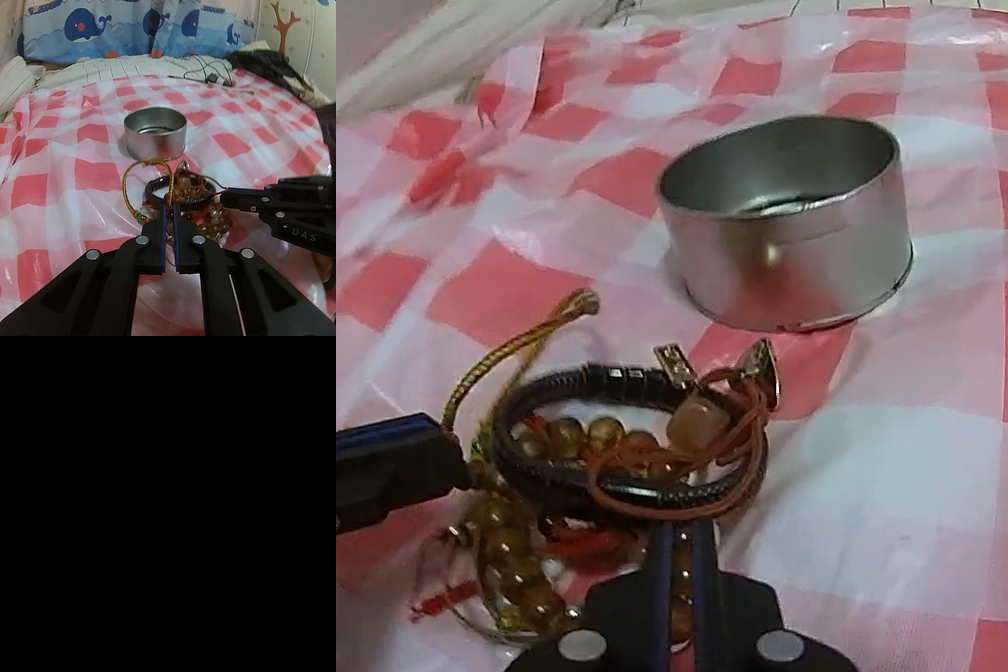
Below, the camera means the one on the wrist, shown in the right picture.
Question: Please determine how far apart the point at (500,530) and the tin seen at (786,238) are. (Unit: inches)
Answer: 4.9

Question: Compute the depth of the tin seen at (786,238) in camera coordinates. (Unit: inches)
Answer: 7.2

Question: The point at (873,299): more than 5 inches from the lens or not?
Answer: Yes.

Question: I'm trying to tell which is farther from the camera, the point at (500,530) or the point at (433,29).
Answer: point at (433,29)

